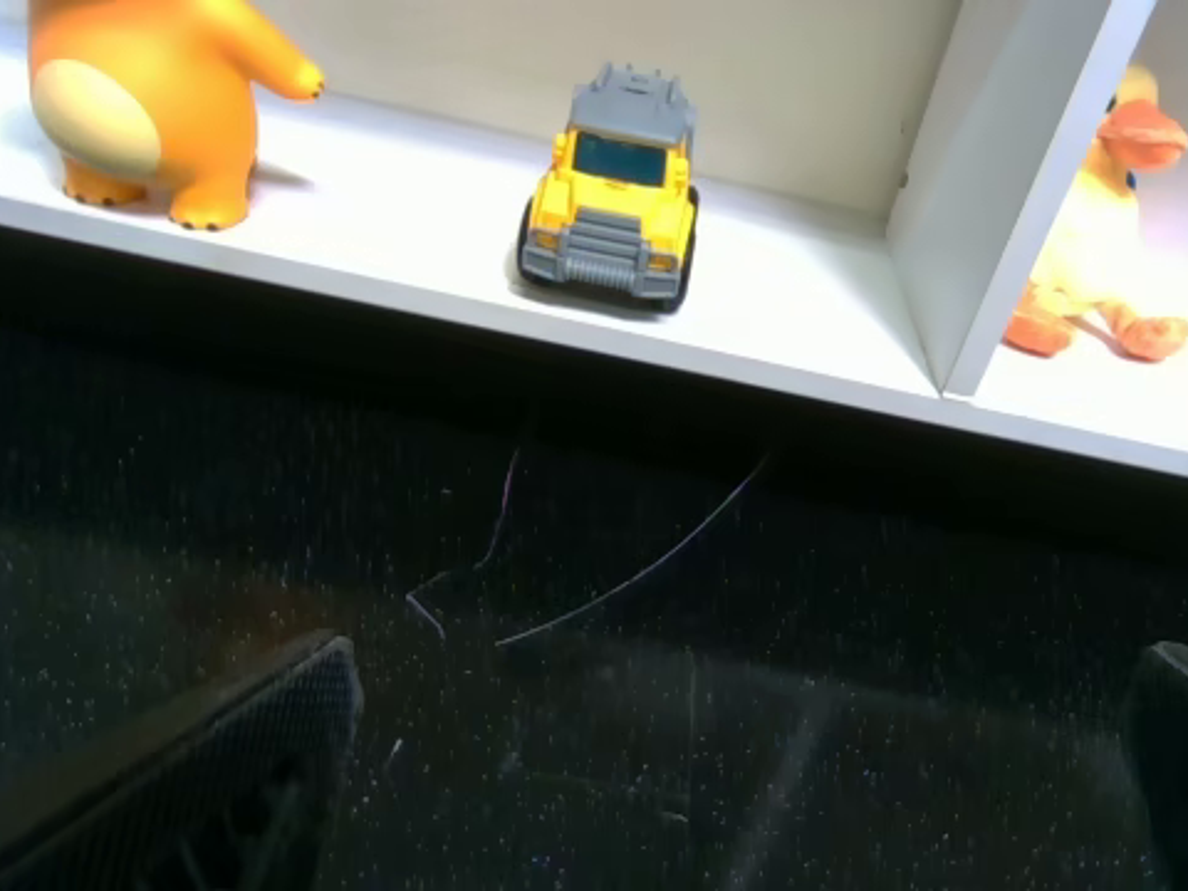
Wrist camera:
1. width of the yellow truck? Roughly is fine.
0.05 m.
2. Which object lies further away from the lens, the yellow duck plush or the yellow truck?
The yellow duck plush.
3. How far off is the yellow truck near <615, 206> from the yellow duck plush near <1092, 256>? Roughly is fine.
0.21 m.
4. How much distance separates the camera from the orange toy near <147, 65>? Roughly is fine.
0.25 m.
